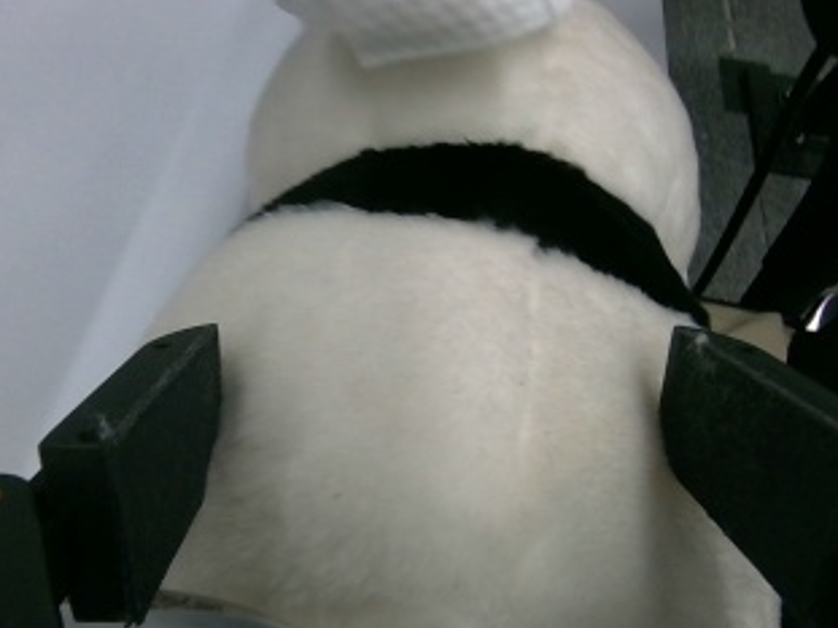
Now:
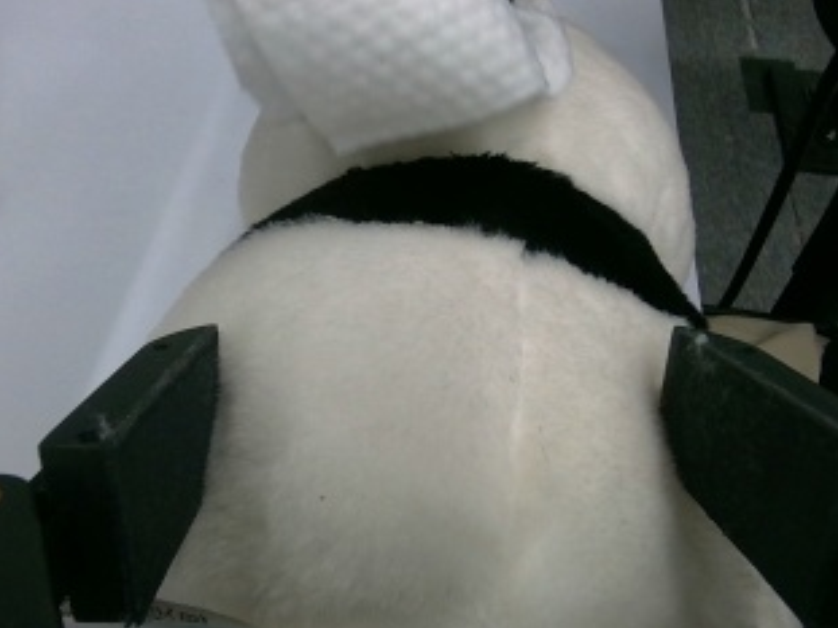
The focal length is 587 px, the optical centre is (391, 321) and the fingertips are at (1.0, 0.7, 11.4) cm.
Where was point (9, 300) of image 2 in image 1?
out of view
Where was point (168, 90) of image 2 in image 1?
[164, 46]
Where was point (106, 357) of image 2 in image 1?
[94, 334]
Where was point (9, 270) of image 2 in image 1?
out of view
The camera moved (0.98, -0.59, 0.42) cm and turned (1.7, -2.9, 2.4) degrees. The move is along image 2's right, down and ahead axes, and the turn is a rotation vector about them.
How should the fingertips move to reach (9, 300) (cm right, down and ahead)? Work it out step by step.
In image 1: out of view, so can't triangulate
Estimated depth ≈ 24.3 cm
Right of the camera ≈ -16.0 cm
Down from the camera ≈ -0.9 cm
From the fingertips = (right, down, depth) − fingertips = (-16.0, -0.9, 24.3) − (1.0, 0.7, 11.4) = (-17.0, -1.6, 12.9) cm
Would closing now pinch that exact spot? no
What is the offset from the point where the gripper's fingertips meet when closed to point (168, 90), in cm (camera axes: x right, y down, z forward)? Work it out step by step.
In image 1: (164, 46)
Lens distortion: small
With the camera's turn undone = (164, 46) rotated by (-1.7, 2.9, -2.4) degrees = (190, 81)
Shift in x = 190 − 168 = 22 px
Pixels from centre = 190 − 391 = -201 px
Depth = (focal length × move right − pixels from centre × move ahead) ÷ shift = (587 × 0.98 − (-201) × 0.42) ÷ 22 = (575.26 − (-84.42)) ÷ 22 = 659.68 ÷ 22 = 30.0 cm
Right of the camera = (x − centre x) × depth ÷ focal length = (168 − 391) × 30.0 ÷ 587 = -11.4 cm
Down from the camera = (y − centre y) × depth ÷ focal length = (90 − 321) × 30.0 ÷ 587 = -11.8 cm
From the fingertips = (right, down, depth) − fingertips = (-11.4, -11.8, 30.0) − (1.0, 0.7, 11.4) = (-12.4, -12.5, 18.6) cm
Would closing now pinch that exact spot? no
